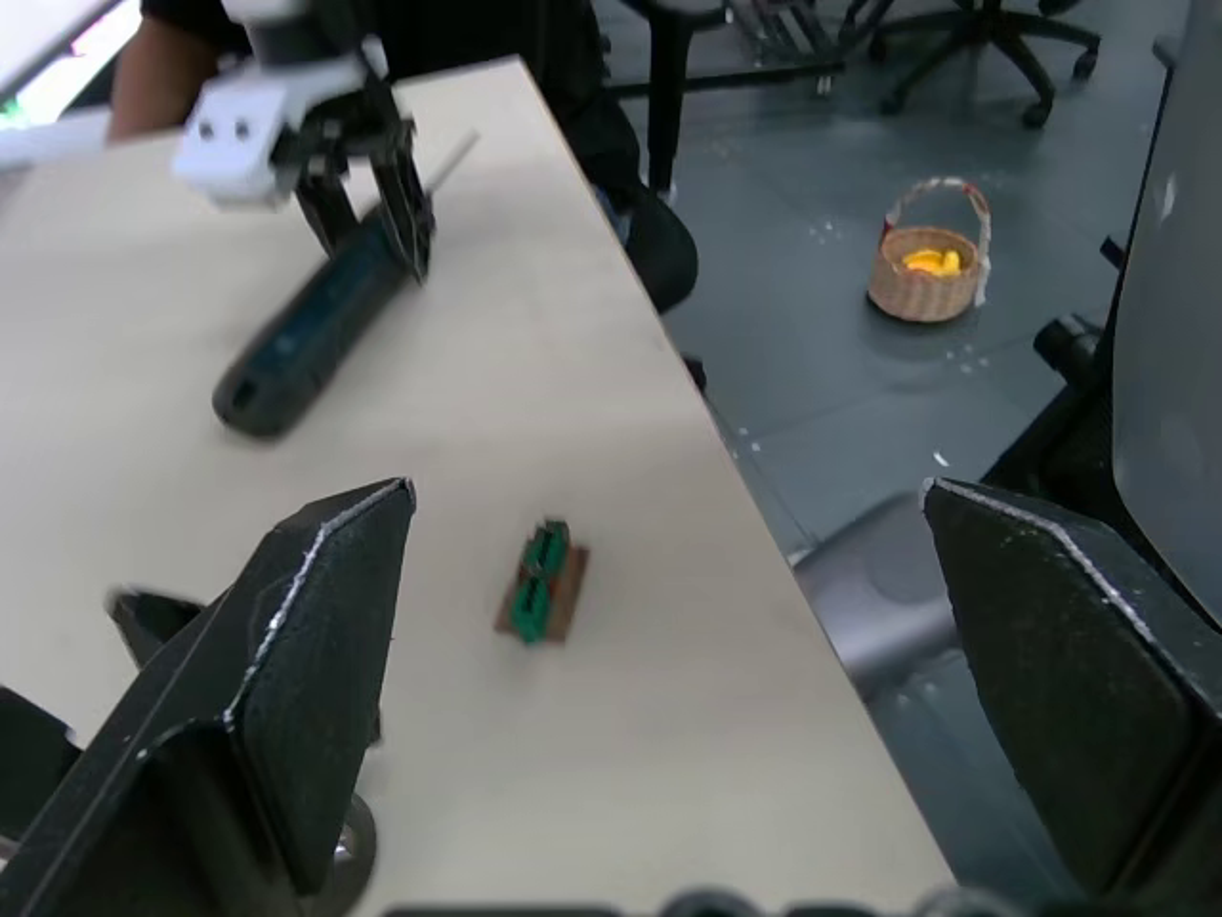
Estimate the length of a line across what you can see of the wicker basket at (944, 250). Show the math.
Actual span ≈ 17.8 cm
Endpoints: (879, 246), (988, 253)
Span in the image = sqrt((988 - 879)^2 + (253 - 246)^2) = 109 px
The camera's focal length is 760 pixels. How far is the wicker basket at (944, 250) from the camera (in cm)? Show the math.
Depth = focal length * actual span / span in the image = 760 * 17.8 / 109 = 124.1 cm
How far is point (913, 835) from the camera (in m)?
0.216
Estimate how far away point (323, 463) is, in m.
0.336
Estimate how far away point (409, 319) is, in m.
0.393
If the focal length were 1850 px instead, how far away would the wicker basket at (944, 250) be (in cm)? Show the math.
Depth = focal length * actual span / span in the image = 1850 * 17.8 / 109 = 302.1 cm
